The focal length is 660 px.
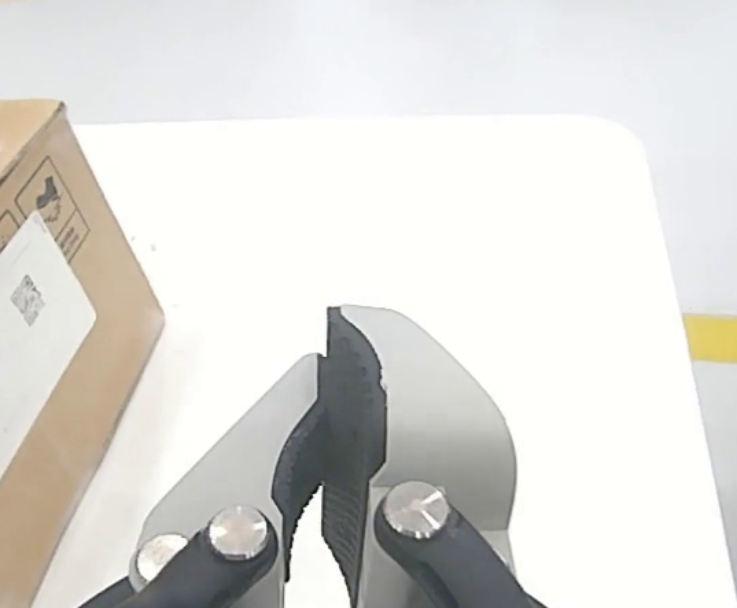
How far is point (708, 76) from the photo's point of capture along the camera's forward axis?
1.636m

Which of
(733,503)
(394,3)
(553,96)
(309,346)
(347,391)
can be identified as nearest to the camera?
(347,391)

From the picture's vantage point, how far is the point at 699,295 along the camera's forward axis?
3.882ft

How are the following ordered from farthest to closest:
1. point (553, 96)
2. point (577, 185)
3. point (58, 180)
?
point (553, 96) → point (577, 185) → point (58, 180)

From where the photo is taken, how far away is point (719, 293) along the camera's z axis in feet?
3.888

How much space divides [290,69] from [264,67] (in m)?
0.075

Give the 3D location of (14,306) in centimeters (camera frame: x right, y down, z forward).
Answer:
(-16.5, 0.1, 29.6)

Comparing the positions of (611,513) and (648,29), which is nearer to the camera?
(611,513)

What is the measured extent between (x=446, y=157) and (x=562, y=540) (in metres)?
0.315

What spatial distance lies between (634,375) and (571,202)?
15.3 centimetres

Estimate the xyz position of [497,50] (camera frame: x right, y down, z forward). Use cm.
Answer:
(33.0, -66.8, 179.9)

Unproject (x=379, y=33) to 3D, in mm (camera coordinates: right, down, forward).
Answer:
(18, -754, 1902)

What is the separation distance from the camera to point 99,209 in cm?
35.6

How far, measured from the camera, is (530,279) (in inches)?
17.28

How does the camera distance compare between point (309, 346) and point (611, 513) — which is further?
point (309, 346)

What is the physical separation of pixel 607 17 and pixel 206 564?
2069 millimetres

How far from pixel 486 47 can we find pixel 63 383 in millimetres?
1709

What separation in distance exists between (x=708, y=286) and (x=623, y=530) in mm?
1004

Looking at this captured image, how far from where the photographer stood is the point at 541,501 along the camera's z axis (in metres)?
0.337

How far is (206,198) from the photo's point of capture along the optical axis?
525 millimetres

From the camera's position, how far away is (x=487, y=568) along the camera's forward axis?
79 millimetres

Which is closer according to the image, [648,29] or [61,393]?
[61,393]

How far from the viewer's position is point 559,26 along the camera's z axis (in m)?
1.850
